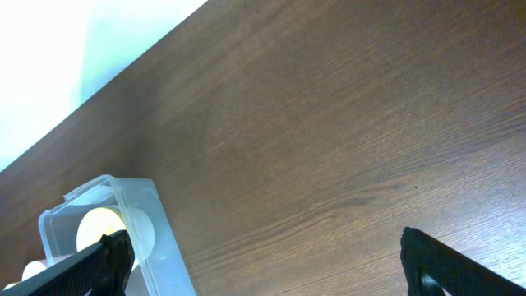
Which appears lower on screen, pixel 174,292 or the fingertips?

pixel 174,292

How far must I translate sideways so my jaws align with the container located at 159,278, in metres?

0.154 metres left

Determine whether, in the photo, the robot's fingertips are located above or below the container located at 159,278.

above

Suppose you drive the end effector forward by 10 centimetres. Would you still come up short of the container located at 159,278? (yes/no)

yes

